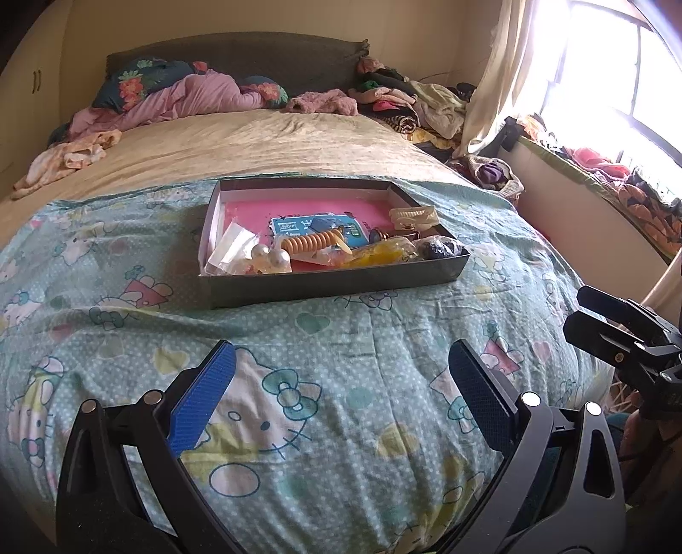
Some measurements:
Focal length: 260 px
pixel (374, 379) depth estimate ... 202 millimeters
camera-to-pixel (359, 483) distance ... 137 millimeters
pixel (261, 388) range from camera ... 175 millimeters
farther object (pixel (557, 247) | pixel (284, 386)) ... pixel (557, 247)
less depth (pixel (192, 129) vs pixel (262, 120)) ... pixel (192, 129)
